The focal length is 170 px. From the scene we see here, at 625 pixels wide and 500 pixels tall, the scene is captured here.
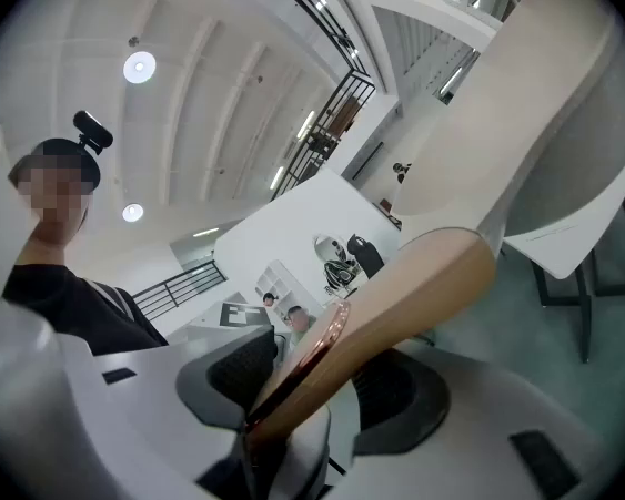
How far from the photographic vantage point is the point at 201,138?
4.19 metres

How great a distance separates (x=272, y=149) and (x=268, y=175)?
1.42 meters

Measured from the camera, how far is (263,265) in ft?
11.74

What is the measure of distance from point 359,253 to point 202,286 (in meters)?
4.59

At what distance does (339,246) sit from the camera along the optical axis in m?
2.57

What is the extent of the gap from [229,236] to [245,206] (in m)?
3.96

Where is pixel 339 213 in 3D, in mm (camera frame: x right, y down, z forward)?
(383, -527, 2360)

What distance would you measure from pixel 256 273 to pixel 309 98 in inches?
274.42

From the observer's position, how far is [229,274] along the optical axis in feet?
14.76

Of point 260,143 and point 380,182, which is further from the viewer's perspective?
point 260,143

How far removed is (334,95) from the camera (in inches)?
119.81

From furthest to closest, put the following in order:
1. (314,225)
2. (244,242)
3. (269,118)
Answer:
1. (269,118)
2. (244,242)
3. (314,225)

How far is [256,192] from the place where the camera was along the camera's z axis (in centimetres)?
802.5

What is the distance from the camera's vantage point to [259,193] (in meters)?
8.19

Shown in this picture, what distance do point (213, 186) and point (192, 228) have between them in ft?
6.38

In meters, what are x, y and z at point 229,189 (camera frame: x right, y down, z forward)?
(-3.619, -2.639, 6.603)

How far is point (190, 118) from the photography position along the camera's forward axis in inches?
135.49

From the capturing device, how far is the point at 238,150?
17.901 ft

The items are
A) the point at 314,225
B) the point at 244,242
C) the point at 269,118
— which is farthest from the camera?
the point at 269,118

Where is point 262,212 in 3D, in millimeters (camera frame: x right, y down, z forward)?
(-952, -717, 3079)

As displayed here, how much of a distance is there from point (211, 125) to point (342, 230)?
17.809 feet

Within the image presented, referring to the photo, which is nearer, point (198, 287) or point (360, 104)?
point (360, 104)

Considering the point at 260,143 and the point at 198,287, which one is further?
the point at 260,143
